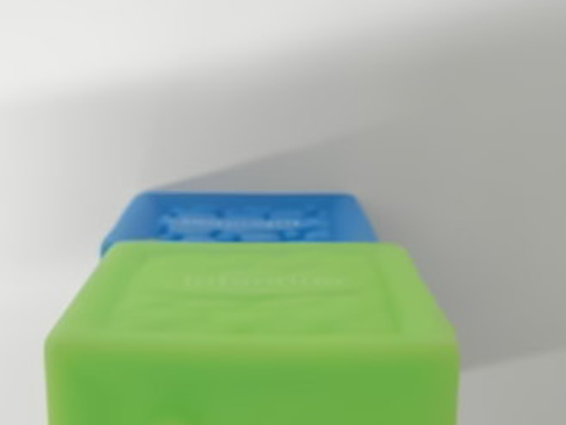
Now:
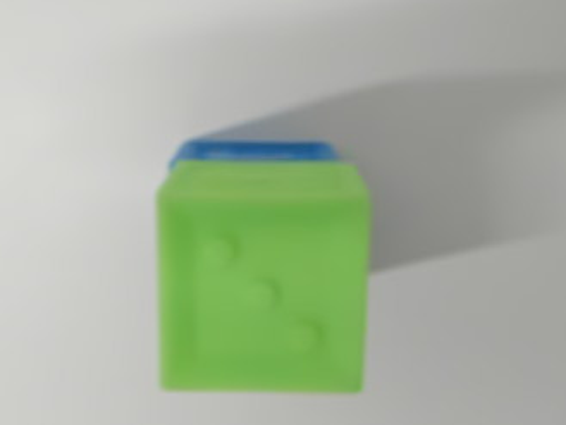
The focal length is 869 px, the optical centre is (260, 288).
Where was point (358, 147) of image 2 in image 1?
[396, 203]
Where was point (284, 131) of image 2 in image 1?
[286, 179]
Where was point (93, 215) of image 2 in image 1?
[1, 300]
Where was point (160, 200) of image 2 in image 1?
[57, 345]
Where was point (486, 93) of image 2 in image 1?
out of view
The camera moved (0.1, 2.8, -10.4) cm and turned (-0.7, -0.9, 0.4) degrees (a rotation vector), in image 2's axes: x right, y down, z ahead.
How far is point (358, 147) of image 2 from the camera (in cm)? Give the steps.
Match in image 1: (396, 203)
Lens distortion: small
With the camera's turn undone = (396, 203) rotated by (0.7, 0.9, -0.4) degrees = (410, 191)
Shift in x = 410 - 358 = 52 px
Pixels from centre = 410 - 260 = 150 px
Depth = (focal length * move right - pixels from centre * move ahead) / shift = (869 * 0.1 - 150 * (-10.4)) / 52 = (86.9 - (-1560)) / 52 = 1646.9 / 52 = 31.7 cm
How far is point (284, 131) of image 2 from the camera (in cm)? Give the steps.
Match in image 1: (286, 179)
Lens distortion: small
With the camera's turn undone = (286, 179) rotated by (0.7, 0.9, -0.4) degrees = (299, 168)
Shift in y = 168 - 131 = 37 px
Pixels from centre = 168 - 288 = -120 px
Depth = (focal length * move down - pixels from centre * move ahead) / shift = (869 * 2.8 - (-120) * (-10.4)) / 37 = (2433.2 - 1248) / 37 = 1185.2 / 37 = 32.0 cm
